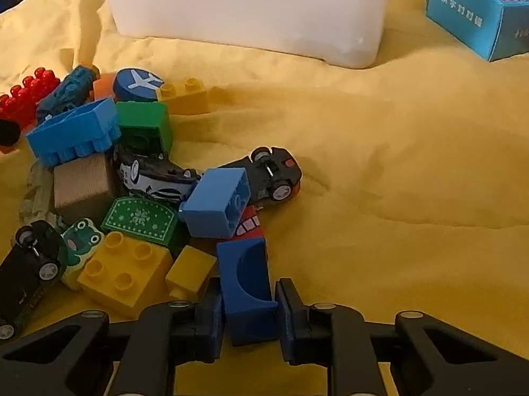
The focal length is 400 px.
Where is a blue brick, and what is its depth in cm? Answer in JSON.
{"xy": [211, 213], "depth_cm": 15.9}
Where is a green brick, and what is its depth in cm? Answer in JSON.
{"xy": [143, 122], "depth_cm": 20.8}
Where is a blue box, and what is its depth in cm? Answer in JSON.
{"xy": [471, 0], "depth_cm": 29.4}
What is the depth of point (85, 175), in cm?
18.6
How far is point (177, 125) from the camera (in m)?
0.240
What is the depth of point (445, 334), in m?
0.078
